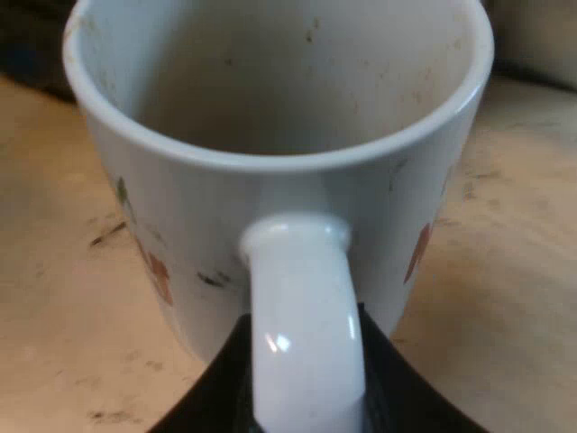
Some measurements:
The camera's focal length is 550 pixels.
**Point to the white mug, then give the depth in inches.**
(270, 180), 3.5 inches

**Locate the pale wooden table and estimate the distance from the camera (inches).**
(514, 298), 11.8 inches

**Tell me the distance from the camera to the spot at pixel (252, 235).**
3.8 inches.

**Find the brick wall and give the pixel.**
Not in view.

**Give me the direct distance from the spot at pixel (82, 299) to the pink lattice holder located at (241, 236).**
Not in the image.

